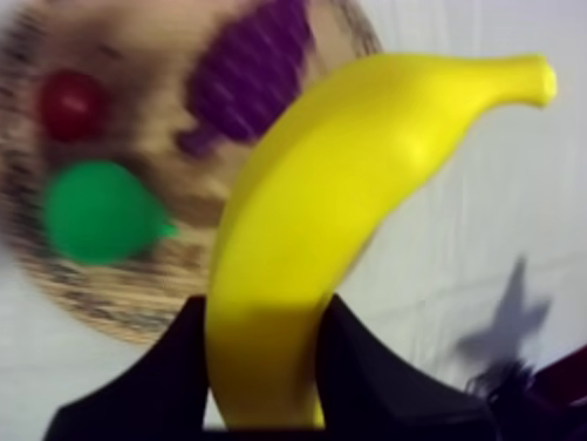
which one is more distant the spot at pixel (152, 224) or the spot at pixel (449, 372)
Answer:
The spot at pixel (449, 372).
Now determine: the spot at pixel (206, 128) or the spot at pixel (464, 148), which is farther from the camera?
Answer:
The spot at pixel (464, 148).
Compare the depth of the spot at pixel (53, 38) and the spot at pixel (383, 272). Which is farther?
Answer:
The spot at pixel (383, 272).
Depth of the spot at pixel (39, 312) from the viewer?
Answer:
31.2cm.
